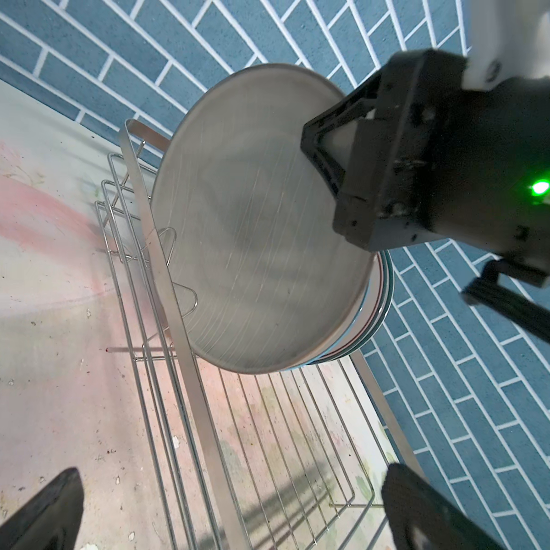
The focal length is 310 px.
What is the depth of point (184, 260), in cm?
25.9
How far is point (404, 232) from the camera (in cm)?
11.9
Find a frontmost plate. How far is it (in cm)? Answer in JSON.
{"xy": [247, 248], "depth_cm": 23.1}
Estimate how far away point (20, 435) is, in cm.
20.3
